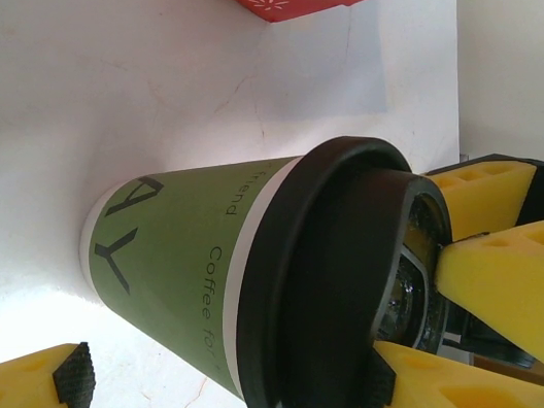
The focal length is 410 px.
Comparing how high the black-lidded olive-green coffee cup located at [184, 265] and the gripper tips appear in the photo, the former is higher.
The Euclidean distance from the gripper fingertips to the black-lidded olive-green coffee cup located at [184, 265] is 2.6 cm.
